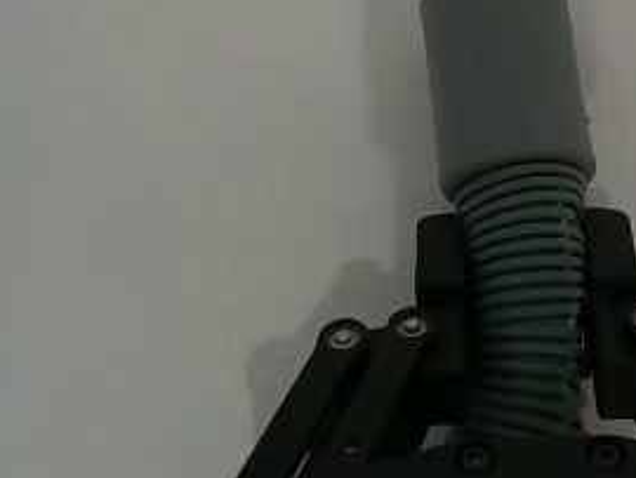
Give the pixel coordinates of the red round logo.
I can't see the red round logo here.
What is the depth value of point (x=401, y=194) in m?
The camera is 0.194 m from point (x=401, y=194).
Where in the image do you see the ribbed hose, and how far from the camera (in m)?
(x=526, y=283), 0.162 m
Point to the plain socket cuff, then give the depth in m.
(x=502, y=74), 0.169 m
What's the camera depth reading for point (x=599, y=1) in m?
That's 0.199 m.
